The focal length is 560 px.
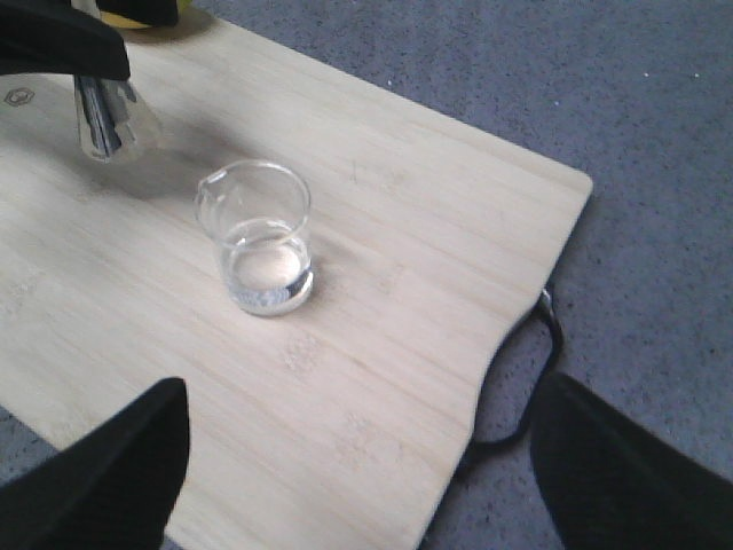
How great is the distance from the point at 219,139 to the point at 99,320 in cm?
13.2

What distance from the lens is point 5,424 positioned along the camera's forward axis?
25.3cm

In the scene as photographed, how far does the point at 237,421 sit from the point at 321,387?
0.039 meters

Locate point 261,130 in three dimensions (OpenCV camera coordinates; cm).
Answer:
(-6.8, -8.3, 35.1)

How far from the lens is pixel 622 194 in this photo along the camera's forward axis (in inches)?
14.04

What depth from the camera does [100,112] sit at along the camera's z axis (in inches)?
10.62

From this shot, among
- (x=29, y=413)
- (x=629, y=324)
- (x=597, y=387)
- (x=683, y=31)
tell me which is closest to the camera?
(x=29, y=413)

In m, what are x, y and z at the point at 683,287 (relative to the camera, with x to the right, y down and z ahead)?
(0.176, 0.013, 0.319)

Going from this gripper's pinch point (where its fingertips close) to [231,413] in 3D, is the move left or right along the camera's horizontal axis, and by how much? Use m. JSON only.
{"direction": "left", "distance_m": 0.062}

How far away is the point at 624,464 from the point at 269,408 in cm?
19.1

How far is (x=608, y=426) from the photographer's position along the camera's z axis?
0.091m

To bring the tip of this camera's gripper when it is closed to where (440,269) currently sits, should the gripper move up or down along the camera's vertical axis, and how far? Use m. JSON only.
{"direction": "up", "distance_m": 0.028}

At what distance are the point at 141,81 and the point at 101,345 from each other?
191 mm

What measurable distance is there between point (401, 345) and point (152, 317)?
0.397 feet

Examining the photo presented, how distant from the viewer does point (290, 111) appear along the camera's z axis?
361 millimetres

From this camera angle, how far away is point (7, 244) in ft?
0.964

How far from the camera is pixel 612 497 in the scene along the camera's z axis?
8.5 centimetres

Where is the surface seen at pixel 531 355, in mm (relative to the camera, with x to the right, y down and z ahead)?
(83, 48, 290)

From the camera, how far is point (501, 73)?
1.378ft

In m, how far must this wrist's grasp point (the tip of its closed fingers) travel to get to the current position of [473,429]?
0.146

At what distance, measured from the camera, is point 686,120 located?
1.306 ft

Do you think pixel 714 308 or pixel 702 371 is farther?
pixel 714 308

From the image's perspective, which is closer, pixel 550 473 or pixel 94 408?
pixel 550 473

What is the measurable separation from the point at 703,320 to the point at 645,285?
3.4 cm

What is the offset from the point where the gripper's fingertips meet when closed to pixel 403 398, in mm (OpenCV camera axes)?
(14, 30, 138)

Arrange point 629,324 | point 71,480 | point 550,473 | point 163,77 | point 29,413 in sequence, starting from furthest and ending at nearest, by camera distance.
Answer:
point 163,77, point 629,324, point 29,413, point 550,473, point 71,480

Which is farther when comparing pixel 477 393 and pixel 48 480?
pixel 477 393
